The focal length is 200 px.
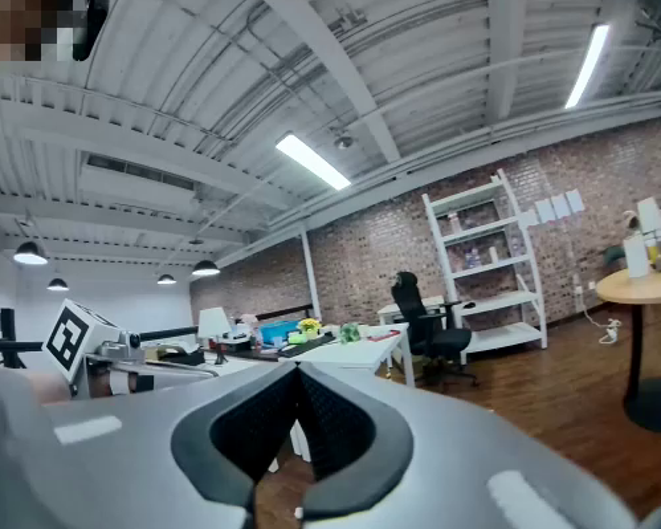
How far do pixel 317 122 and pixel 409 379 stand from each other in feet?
8.946

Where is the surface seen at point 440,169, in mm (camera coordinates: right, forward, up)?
(1697, 2726, 1418)

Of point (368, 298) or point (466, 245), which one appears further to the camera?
point (368, 298)

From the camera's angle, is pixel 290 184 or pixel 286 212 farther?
pixel 286 212

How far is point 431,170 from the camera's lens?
2799mm

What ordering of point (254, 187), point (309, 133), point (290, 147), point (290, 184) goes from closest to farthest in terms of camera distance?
point (290, 147) → point (309, 133) → point (254, 187) → point (290, 184)

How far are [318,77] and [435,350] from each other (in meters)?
2.719

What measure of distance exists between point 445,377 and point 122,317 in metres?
6.773

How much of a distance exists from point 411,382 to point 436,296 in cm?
183.0

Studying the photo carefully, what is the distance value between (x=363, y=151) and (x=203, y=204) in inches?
100.79

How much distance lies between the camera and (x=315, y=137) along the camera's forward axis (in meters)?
2.305

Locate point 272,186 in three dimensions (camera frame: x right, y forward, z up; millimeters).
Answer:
(-908, 2958, 1254)

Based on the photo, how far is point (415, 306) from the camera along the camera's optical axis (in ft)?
6.068

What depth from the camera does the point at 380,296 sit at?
323.3cm

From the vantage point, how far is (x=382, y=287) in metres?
3.236

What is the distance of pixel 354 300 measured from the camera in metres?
3.443

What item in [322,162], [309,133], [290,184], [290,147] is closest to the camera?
[290,147]

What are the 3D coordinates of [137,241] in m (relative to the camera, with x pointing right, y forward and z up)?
(-4.624, 3.484, 0.535)

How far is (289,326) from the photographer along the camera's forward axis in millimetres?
1759

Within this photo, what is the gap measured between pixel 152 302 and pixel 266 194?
4.694 metres

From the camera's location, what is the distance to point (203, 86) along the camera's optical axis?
1.206 m

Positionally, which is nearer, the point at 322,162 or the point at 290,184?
the point at 322,162

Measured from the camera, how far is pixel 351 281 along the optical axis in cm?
349.2
